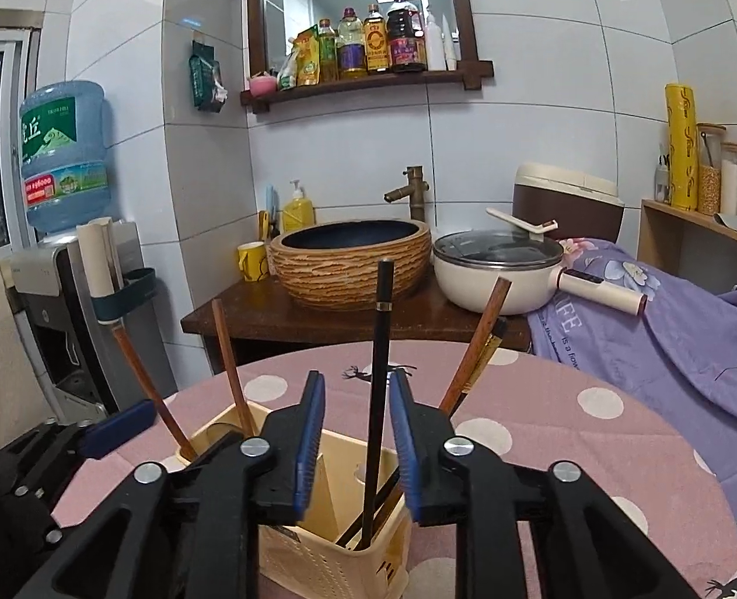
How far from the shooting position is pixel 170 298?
876 mm

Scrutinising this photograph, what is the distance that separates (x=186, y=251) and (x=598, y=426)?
938 mm

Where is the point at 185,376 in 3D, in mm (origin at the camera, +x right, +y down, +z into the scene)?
(-558, 241, 978)

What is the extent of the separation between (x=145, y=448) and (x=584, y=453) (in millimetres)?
553

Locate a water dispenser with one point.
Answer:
(62, 268)

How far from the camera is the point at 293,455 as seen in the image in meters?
0.080

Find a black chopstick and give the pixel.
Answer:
[378, 362]

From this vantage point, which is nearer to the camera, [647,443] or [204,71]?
[647,443]

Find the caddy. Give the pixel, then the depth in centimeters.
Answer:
[336,560], 14.2 centimeters

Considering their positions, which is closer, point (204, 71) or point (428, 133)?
point (204, 71)

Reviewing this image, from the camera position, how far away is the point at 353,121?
3.264ft

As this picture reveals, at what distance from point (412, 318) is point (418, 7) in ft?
2.916

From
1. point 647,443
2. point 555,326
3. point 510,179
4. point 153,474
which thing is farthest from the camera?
point 510,179

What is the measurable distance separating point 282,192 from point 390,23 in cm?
64.2

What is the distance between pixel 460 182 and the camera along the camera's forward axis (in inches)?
39.41

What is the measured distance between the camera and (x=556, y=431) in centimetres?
37.5

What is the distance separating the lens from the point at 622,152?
2.758ft

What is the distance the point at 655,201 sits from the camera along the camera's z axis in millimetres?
830

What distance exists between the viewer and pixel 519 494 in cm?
6.6

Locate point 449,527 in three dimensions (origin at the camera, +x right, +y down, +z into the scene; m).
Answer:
(0.077, 0.214, 0.282)
